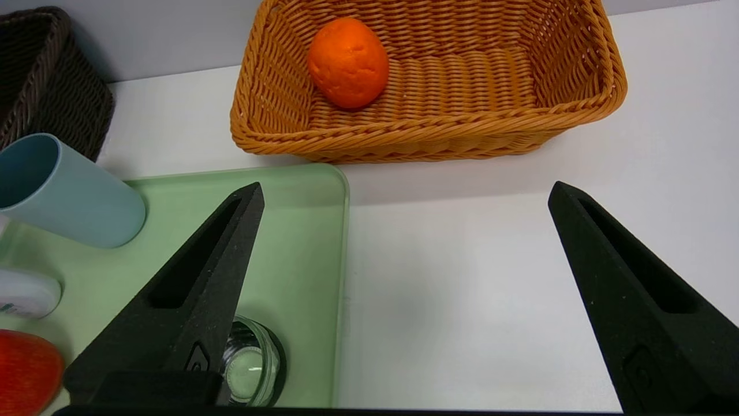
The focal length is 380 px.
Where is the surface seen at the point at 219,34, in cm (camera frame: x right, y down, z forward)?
(-17.5, -20.4, 42.8)

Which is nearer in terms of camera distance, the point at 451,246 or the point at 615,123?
the point at 451,246

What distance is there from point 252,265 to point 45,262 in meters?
0.23

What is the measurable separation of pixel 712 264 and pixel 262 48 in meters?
0.41

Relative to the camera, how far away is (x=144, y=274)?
0.36 m

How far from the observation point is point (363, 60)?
1.059ft

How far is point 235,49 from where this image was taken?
1.465ft

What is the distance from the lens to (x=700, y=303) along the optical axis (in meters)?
0.08

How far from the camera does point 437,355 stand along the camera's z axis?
28.2cm

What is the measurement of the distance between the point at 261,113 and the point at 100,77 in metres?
0.27

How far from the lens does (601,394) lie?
25.2 centimetres

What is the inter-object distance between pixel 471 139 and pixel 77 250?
1.333ft

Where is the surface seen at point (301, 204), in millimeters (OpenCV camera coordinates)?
(-67, -8, 355)

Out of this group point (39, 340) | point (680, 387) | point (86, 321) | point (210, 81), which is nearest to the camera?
point (680, 387)

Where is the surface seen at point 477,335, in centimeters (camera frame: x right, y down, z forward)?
(8.0, 9.3, 28.3)

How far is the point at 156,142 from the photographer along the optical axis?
0.44 metres

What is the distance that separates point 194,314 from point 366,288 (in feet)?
0.80

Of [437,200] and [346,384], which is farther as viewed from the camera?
[437,200]

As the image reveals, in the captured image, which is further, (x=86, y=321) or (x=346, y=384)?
(x=86, y=321)

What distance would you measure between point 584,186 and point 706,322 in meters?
0.28

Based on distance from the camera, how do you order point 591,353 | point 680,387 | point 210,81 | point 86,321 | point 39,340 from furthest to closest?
point 210,81
point 86,321
point 39,340
point 591,353
point 680,387

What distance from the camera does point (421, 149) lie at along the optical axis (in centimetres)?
33.4

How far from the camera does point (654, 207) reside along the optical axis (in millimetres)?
307
